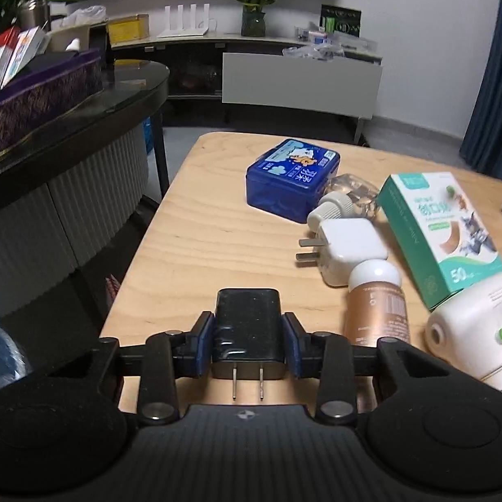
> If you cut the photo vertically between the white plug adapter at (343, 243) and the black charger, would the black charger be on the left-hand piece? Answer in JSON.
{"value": "yes"}
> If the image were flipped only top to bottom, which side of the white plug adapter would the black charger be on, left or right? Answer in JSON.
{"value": "left"}
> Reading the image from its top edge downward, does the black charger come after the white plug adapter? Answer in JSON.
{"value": "yes"}
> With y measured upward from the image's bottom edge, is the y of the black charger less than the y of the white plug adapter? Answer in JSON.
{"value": "yes"}
